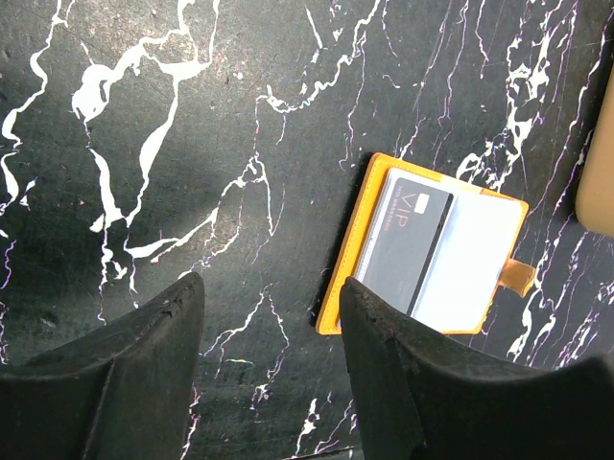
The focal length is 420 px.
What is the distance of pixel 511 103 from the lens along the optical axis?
27.2 cm

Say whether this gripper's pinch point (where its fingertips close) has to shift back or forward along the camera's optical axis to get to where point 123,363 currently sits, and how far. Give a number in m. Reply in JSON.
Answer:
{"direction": "back", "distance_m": 0.079}

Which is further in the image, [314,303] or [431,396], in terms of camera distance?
[314,303]

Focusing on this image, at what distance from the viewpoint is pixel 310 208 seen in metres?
0.21

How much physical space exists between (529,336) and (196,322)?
1.161 ft

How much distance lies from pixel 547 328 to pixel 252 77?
0.37 m

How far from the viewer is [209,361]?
205 millimetres

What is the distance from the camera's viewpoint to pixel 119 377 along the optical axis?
6.7 centimetres

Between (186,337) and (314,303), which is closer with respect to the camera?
(186,337)

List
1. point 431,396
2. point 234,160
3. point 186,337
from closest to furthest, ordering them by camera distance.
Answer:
point 431,396 → point 186,337 → point 234,160

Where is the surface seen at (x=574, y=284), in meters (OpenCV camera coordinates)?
(0.248, 0.051, 0.402)

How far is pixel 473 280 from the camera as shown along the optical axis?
29.1cm

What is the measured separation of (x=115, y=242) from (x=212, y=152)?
0.06 meters

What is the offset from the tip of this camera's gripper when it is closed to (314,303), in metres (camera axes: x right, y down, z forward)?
(0.017, 0.022, 0.083)

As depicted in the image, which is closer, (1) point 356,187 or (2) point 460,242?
(1) point 356,187

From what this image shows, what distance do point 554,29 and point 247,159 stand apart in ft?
0.73

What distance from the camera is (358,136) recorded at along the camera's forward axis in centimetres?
21.3

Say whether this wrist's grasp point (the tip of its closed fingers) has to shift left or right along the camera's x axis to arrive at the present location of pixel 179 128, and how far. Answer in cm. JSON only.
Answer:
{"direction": "left", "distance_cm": 3.8}

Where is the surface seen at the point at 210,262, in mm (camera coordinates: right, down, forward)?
(-45, 15, 189)

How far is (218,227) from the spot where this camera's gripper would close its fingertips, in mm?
50

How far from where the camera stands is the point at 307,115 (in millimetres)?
194

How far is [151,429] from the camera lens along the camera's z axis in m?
0.08

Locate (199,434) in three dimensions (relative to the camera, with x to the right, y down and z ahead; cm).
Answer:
(-5.8, 10.9, 21.5)

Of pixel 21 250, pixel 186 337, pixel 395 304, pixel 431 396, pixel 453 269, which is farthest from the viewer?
pixel 453 269

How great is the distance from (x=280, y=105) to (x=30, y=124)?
9.9 centimetres

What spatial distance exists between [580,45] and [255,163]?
0.828ft

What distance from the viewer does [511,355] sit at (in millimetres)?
379
